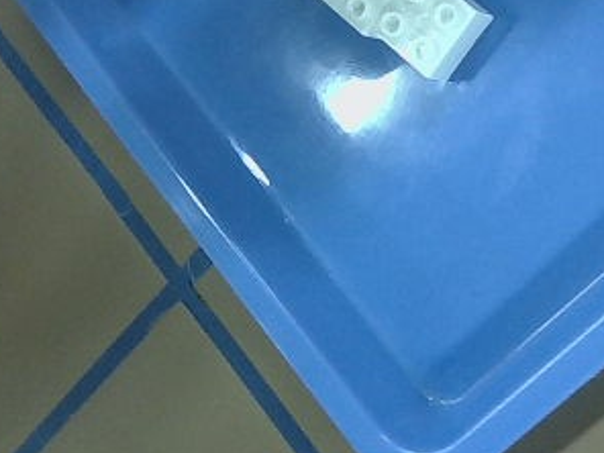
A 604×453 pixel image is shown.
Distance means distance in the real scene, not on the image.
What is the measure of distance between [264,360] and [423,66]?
155 millimetres

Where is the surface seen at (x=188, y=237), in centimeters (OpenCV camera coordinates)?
(-5.1, 0.5, 44.8)

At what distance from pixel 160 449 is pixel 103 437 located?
0.116ft

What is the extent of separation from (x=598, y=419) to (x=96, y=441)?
0.830 feet

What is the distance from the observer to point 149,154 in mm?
416

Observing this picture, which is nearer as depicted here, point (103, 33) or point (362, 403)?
point (362, 403)

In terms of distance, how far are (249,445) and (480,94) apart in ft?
0.630

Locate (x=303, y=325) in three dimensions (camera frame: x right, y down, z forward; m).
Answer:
(0.001, 0.040, 0.387)

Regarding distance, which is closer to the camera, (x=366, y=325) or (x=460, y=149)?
(x=460, y=149)

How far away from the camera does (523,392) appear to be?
338mm

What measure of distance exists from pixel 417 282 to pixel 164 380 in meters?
0.143

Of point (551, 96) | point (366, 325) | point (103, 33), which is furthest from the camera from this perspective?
point (103, 33)

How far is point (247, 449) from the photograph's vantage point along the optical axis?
0.443 m

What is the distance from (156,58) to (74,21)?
3.8cm

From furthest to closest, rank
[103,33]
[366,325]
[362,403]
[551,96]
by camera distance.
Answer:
[103,33], [366,325], [362,403], [551,96]

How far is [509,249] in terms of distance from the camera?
1.201 feet

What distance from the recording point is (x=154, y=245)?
460mm

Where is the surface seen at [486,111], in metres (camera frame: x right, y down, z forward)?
(0.072, -0.045, 0.365)

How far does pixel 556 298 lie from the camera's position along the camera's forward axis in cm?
35.8

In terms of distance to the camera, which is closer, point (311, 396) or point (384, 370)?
point (384, 370)

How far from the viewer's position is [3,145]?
50.5 centimetres

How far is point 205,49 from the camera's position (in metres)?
0.432

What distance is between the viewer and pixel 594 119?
0.343 meters
